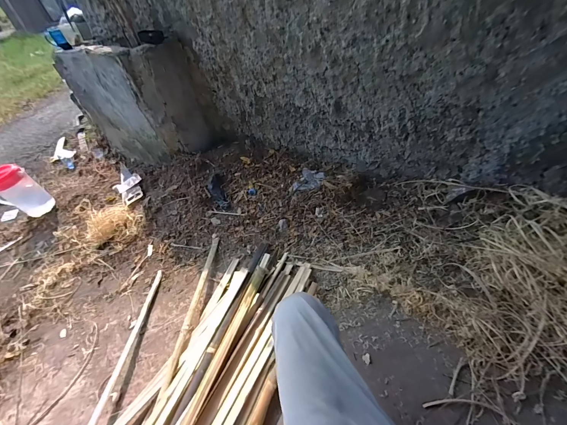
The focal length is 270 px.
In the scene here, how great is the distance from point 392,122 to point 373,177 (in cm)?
29.3

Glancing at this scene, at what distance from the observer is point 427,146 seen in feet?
3.415

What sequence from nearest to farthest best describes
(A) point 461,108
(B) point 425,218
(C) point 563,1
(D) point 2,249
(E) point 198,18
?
(C) point 563,1, (A) point 461,108, (B) point 425,218, (E) point 198,18, (D) point 2,249

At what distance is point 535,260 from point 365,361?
1.836 feet

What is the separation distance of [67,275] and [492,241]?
1.629 m

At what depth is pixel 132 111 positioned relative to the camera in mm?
1344

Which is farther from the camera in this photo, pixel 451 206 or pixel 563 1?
pixel 451 206

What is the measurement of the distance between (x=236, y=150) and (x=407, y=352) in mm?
1149

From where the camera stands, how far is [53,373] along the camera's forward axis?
877 millimetres

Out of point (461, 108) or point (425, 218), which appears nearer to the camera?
point (461, 108)

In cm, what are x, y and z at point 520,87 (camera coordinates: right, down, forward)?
(70.5, -37.4, 79.5)

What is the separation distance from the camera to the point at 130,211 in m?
1.317

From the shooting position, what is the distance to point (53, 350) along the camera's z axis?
937mm

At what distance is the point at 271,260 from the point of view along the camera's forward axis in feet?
3.436

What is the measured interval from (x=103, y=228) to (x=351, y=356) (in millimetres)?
1185

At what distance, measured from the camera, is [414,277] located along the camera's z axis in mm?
916

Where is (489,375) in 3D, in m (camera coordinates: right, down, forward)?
(0.545, 0.432, 0.706)

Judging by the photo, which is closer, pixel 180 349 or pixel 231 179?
pixel 180 349

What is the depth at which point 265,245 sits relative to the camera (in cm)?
109.8

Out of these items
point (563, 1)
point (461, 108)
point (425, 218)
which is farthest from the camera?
point (425, 218)

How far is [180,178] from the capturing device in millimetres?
1375

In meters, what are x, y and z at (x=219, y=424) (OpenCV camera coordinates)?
(-0.163, 0.540, 0.677)

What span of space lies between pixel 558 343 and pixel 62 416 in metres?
1.395
